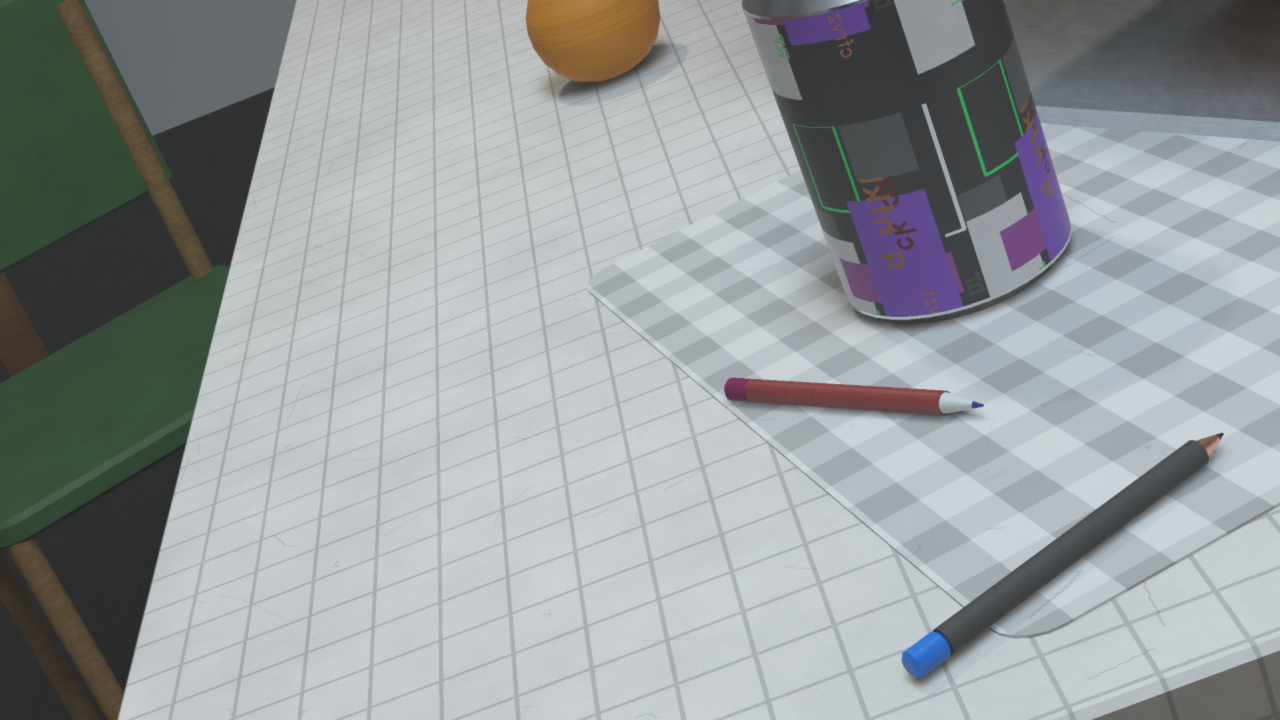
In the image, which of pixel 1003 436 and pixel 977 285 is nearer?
pixel 1003 436

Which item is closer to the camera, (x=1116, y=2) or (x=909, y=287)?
(x=909, y=287)

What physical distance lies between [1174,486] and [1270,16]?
11.34 inches

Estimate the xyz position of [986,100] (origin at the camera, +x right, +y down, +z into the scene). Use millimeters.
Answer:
(101, -76, 589)

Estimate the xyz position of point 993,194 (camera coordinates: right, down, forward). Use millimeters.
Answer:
(105, -49, 598)

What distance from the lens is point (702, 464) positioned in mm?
595

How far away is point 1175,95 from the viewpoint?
0.686 metres

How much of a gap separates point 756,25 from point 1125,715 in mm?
248

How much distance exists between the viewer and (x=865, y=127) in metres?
0.588

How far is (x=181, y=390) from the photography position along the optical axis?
6.971 ft

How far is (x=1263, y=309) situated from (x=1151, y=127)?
0.145m

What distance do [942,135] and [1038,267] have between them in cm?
5.6

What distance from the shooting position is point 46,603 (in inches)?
79.62

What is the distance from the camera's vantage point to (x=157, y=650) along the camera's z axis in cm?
61.7

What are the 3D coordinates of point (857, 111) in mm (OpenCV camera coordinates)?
(63, -72, 586)

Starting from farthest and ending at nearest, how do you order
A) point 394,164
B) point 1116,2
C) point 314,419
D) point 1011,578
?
point 394,164 > point 1116,2 > point 314,419 > point 1011,578

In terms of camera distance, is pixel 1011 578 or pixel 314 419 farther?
pixel 314 419

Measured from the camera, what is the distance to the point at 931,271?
23.85 inches

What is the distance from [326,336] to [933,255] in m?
0.291

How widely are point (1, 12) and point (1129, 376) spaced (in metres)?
1.964

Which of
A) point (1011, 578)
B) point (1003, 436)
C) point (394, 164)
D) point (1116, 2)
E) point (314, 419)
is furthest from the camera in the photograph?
point (394, 164)

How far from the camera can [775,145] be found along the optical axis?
2.648ft

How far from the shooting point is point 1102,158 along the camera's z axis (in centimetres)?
68.0
